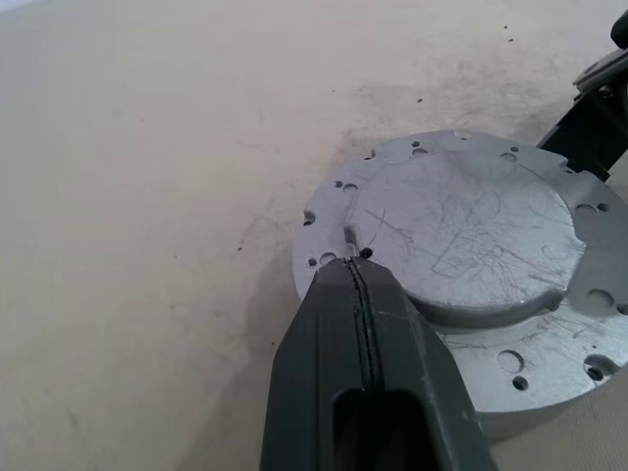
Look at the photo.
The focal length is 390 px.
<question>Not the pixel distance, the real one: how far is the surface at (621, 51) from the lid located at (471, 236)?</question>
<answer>9.7 cm</answer>
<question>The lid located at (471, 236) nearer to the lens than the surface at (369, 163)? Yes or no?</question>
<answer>yes</answer>
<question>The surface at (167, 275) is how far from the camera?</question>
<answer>15.3 cm</answer>
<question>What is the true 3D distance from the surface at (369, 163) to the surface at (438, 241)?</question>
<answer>4.5 cm</answer>
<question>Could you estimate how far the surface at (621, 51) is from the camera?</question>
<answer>13.4 cm</answer>
